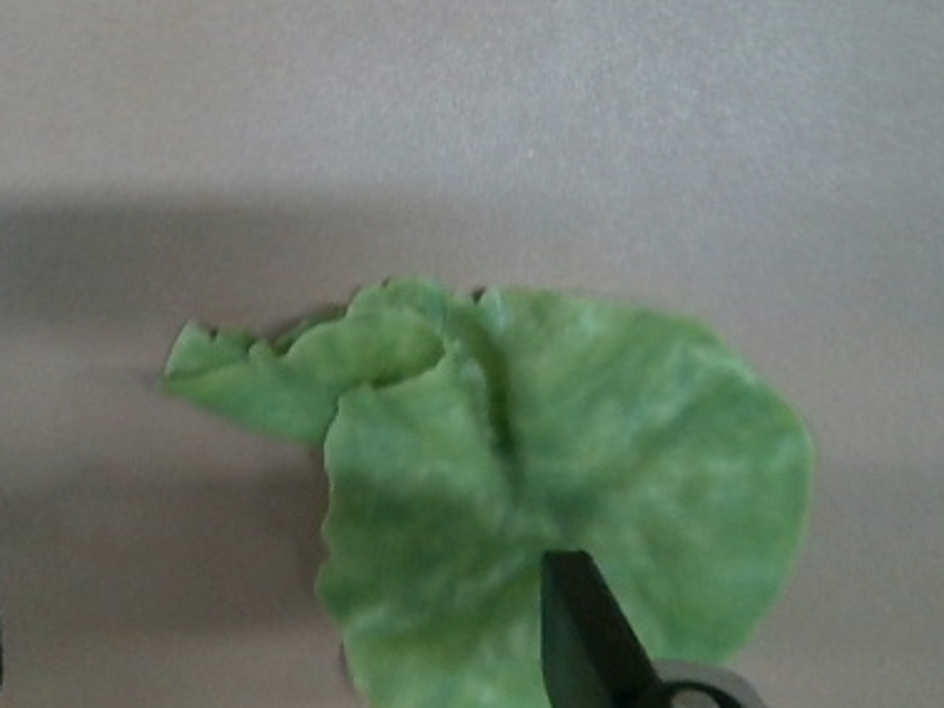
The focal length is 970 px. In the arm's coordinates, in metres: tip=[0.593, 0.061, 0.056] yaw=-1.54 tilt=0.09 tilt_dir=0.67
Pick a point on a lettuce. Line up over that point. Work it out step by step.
Lettuce: at (496, 427)
Spot straight below the gripper: (299, 470)
Error right in the picture ≈ 0.044 m
Error up in the picture ≈ 0.012 m
Picture right, in the arm's axes = (cos(yaw), sin(yaw)) = (cos(-1.54), sin(-1.54)) = (0.031, -1.000)
Picture up, in the arm's axes = (-sin(yaw), cos(yaw)) = (1.000, 0.031)
Move = error right · picture right + error up · picture up = 0.044 · (0.031, -1.000) + 0.012 · (1.000, 0.031) = (0.013, -0.044) m
New position = tip + move = (0.593, 0.061) + (0.013, -0.044) = (0.606, 0.017) m
Length of the move = √(0.013² + (-0.044)²) = 0.046 m
Lined up already (within 0.02 m)? 0.046 ≥ 0.02, so no
